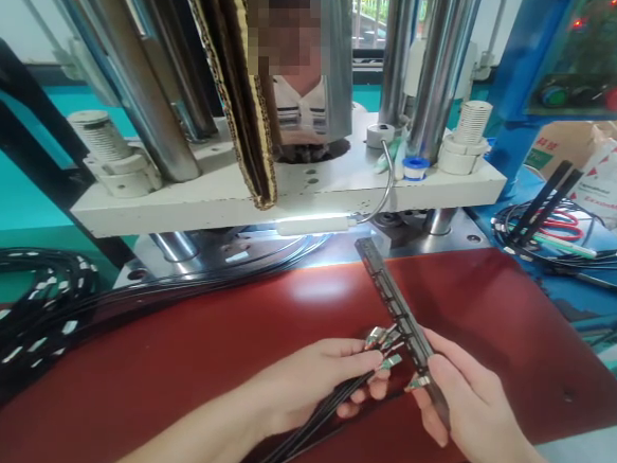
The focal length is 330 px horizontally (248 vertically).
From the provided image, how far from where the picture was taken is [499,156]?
478 millimetres

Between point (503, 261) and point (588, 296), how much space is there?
10.8cm

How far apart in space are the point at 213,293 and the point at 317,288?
0.405ft

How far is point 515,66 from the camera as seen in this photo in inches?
13.91

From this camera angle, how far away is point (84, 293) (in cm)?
44.0

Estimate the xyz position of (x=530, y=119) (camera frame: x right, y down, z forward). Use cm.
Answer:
(30.3, -20.2, 39.2)

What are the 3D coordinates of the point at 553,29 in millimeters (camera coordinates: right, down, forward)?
(264, -291, 295)

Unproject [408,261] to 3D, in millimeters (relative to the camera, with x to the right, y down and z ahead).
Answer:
(134, 52, 432)

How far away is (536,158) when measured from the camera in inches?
51.93

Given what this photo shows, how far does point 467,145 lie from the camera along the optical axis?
0.329 m

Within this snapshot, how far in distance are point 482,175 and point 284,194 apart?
229 mm

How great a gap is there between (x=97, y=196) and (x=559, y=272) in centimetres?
54.1

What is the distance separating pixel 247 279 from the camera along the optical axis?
436 millimetres

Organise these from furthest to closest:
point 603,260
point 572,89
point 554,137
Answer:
point 554,137
point 603,260
point 572,89

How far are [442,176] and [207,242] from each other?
0.341 meters

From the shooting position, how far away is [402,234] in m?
0.441

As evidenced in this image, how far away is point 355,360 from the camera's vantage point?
27.1cm

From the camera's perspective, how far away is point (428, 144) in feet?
1.177

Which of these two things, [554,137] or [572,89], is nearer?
[572,89]

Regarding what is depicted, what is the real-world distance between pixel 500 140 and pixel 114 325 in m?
0.593

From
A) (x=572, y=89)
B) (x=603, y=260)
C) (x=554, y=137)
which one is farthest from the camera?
(x=554, y=137)
